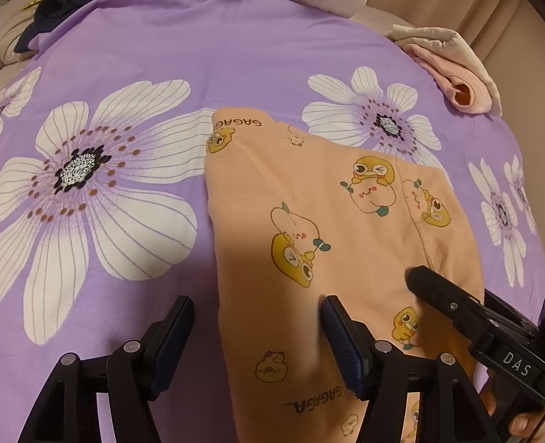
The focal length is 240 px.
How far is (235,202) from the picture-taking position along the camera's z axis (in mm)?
116

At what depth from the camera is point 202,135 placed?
0.579 ft

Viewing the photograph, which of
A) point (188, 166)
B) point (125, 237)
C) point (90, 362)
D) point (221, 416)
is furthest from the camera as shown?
point (188, 166)

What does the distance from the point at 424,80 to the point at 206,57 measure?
387 mm

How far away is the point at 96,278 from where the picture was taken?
110 millimetres

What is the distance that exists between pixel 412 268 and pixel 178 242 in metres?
0.149

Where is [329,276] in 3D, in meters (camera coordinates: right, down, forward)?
(0.031, 0.030, 0.125)

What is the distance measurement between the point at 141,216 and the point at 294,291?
0.105 meters

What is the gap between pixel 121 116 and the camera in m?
0.171

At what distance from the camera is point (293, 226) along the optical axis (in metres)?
0.130

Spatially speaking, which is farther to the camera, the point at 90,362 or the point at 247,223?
the point at 247,223

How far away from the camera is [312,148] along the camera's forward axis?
159mm

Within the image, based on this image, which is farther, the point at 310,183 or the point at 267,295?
the point at 310,183

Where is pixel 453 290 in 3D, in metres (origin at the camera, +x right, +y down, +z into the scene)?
(0.108, 0.038, 0.106)

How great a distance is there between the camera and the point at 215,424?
0.088 meters

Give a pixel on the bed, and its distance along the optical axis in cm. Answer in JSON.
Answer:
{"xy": [184, 63], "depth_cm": 22.8}

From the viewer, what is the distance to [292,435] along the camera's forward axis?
72mm

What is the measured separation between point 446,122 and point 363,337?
1.452 ft
